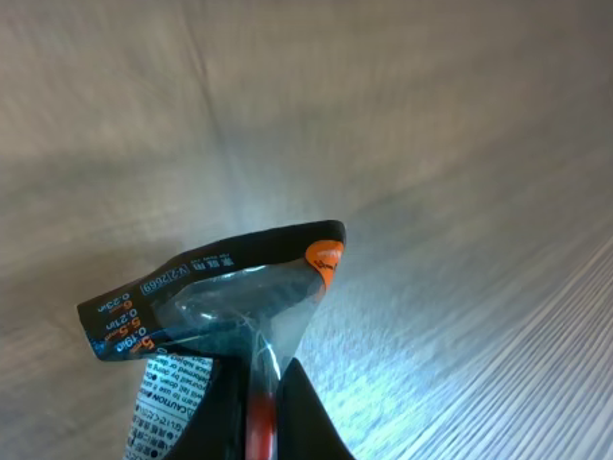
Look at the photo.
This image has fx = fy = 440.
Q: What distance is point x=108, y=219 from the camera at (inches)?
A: Around 5.7 inches.
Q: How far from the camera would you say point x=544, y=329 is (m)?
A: Around 0.323 metres.
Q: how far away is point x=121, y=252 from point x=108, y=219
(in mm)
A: Around 13 millimetres.
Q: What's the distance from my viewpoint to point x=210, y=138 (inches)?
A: Around 6.7 inches.
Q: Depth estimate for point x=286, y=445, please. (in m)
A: Around 0.063 metres.
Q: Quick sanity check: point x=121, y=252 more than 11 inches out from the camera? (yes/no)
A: No.
